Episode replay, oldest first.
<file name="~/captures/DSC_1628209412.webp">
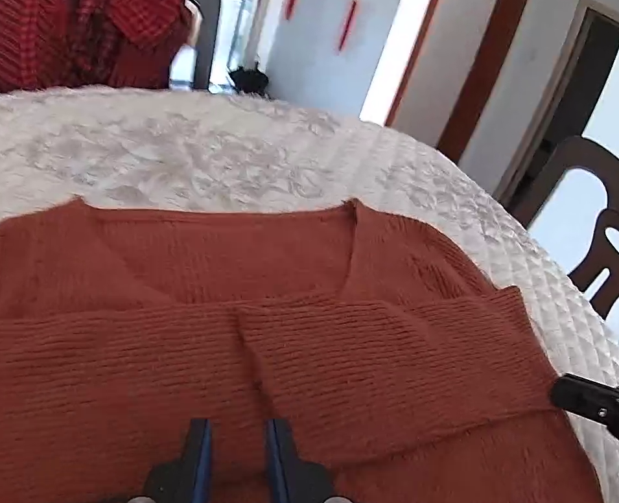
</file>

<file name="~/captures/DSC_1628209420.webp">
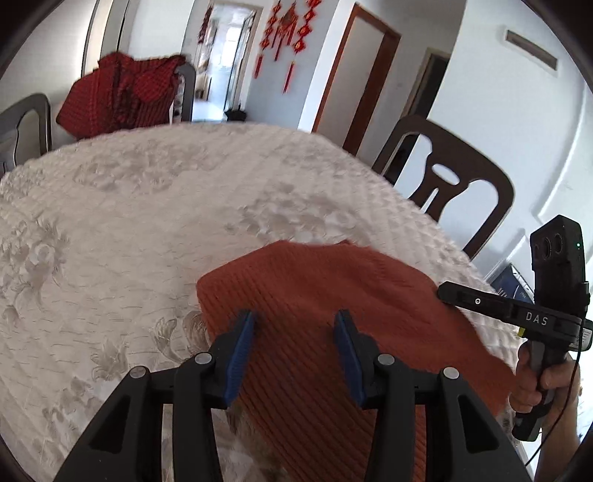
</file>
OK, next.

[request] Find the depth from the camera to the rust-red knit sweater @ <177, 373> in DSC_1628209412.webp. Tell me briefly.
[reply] 0.144 m, roughly.
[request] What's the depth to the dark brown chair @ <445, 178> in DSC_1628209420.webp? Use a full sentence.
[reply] The dark brown chair @ <445, 178> in DSC_1628209420.webp sits about 0.517 m away.
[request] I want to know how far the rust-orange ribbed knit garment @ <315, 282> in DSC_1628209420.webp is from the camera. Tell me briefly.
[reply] I'd say 0.148 m.
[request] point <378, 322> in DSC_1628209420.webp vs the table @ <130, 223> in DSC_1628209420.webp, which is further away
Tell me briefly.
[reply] The table @ <130, 223> in DSC_1628209420.webp sits farther back.
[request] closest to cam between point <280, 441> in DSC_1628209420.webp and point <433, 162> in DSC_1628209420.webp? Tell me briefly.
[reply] Should be point <280, 441> in DSC_1628209420.webp.
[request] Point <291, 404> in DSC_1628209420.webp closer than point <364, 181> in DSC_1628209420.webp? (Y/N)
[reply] Y
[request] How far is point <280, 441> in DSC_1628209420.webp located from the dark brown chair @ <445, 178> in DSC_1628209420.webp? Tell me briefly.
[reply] I'd say 0.689 m.
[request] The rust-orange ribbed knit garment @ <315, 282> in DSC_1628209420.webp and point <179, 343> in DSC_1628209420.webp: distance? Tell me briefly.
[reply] The distance is about 0.097 m.
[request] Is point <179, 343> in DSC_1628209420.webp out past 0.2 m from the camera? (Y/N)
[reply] N
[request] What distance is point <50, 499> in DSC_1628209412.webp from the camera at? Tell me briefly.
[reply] The depth is 0.086 m.
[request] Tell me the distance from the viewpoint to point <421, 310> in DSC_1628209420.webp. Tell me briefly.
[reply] It's about 0.144 m away.
